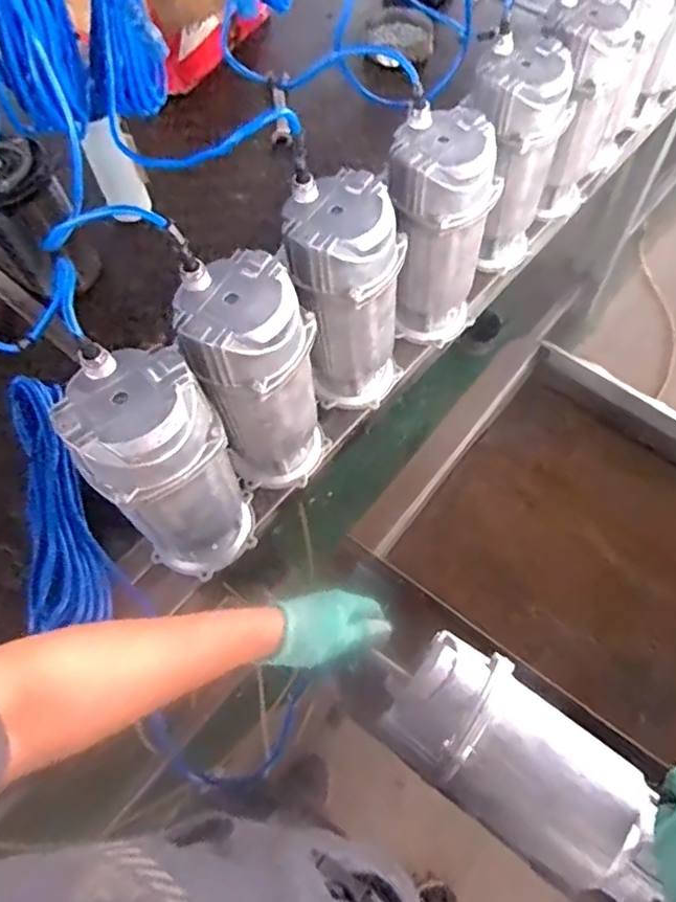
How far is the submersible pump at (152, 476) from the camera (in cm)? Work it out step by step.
Opposite edges: (95, 346), (227, 566)
True span: about 27.3 cm
Apparent span = sqrt((227 - 95)^2 + (566 - 346)^2) = 257 px
Focal length: about 630 px
Depth = focal length * true span / apparent span = 630 * 27.3 / 257 = 66.9 cm
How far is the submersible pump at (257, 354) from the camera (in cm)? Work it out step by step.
Opposite edges: (199, 265), (303, 482)
True span: about 27.4 cm
Apparent span = sqrt((303 - 199)^2 + (482 - 265)^2) = 241 px
Depth = focal length * true span / apparent span = 630 * 27.4 / 241 = 71.6 cm
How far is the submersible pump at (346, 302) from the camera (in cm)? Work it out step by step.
Opposite edges: (323, 176), (376, 406)
True span: about 29.2 cm
Apparent span = sqrt((376 - 323)^2 + (406 - 176)^2) = 236 px
Depth = focal length * true span / apparent span = 630 * 29.2 / 236 = 77.9 cm
